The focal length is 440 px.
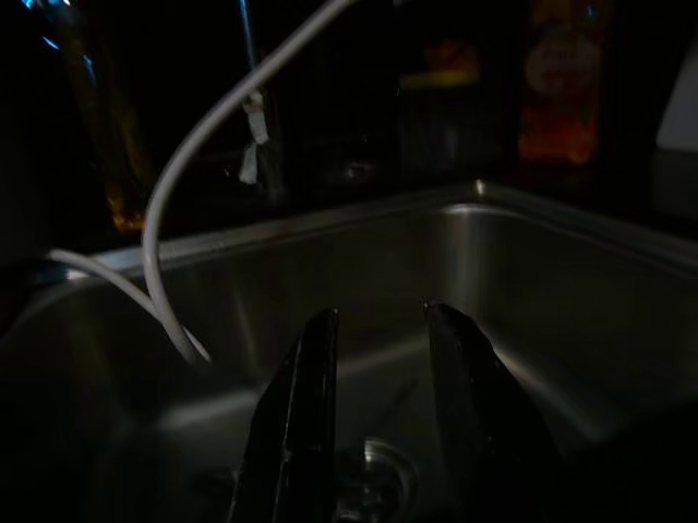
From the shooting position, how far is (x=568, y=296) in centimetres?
44.0

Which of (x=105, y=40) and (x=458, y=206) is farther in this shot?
(x=458, y=206)

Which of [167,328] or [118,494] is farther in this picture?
[118,494]

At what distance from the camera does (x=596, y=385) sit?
43.1 centimetres

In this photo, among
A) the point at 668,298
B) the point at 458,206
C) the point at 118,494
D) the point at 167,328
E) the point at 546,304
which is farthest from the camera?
the point at 458,206

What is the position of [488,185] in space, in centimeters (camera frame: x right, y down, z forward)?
(17.5, -8.7, 55.2)

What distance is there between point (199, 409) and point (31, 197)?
0.886 feet

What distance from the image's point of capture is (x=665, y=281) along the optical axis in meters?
0.35

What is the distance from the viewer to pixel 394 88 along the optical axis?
590 millimetres

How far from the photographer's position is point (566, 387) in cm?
45.7

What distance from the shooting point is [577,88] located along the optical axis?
498mm

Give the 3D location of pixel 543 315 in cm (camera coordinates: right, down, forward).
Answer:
(21.1, 6.6, 47.4)

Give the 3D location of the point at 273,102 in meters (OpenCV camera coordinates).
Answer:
(-0.084, -0.168, 0.485)

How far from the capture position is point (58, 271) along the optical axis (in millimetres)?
423

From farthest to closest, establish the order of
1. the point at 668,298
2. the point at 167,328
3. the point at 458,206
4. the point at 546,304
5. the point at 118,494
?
the point at 458,206 > the point at 546,304 > the point at 118,494 > the point at 668,298 > the point at 167,328

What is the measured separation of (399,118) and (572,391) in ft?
1.28

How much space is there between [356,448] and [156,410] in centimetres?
21.7

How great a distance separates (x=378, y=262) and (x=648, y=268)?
0.887 ft

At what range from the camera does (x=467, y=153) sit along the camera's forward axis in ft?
1.89

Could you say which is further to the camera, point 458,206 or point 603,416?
point 458,206

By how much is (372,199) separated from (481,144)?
0.17 metres

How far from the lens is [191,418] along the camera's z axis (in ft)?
1.57

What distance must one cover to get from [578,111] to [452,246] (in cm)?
21.2
